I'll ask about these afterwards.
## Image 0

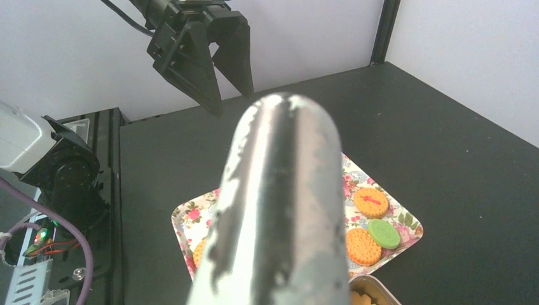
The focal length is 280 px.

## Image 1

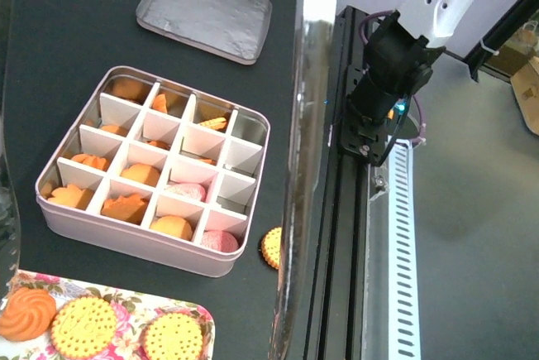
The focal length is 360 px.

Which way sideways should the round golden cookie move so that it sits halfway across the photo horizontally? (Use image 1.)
right
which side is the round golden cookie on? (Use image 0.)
right
